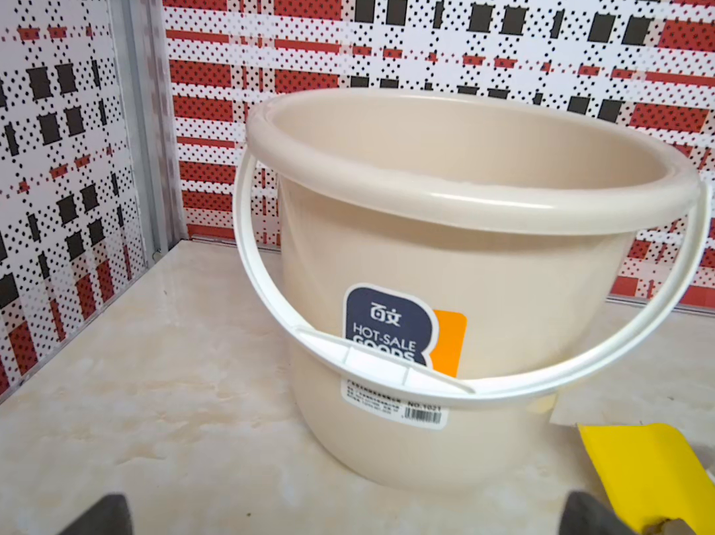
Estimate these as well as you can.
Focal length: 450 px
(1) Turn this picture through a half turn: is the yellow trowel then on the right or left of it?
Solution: Left
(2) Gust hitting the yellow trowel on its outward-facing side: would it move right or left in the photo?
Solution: Left
